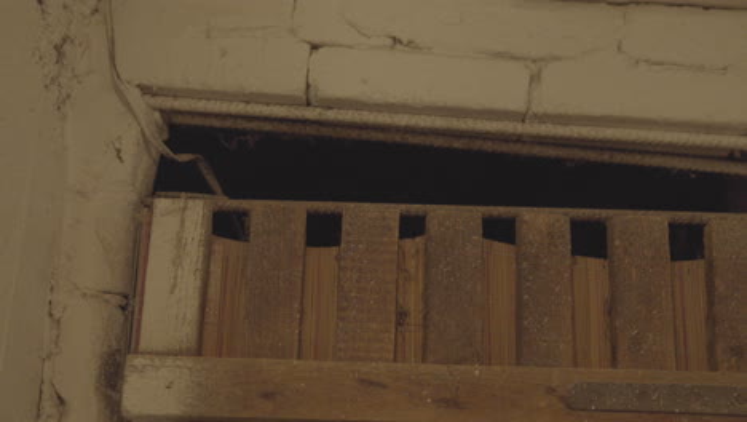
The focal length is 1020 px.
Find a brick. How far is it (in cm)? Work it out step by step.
Location: (418, 83)
Endpoints: (310, 75), (527, 91)
Apparent size = √((527 - 310)² + (91 - 75)²) = 218 px
Actual size ≈ 21.2 cm
Distance = focal length × actual size / apparent size = 1020 × 21.2 / 218 = 99.2 cm
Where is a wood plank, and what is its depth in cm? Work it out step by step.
Location: (176, 277)
Endpoints: (168, 352), (184, 199)
Apparent size = √((184 - 168)² + (352 - 199)²) = 154 px
Actual size ≈ 14.7 cm
Distance = focal length × actual size / apparent size = 1020 × 14.7 / 154 = 97.4 cm
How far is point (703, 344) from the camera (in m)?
0.975
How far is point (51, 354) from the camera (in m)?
0.941
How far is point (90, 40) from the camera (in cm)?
99.6
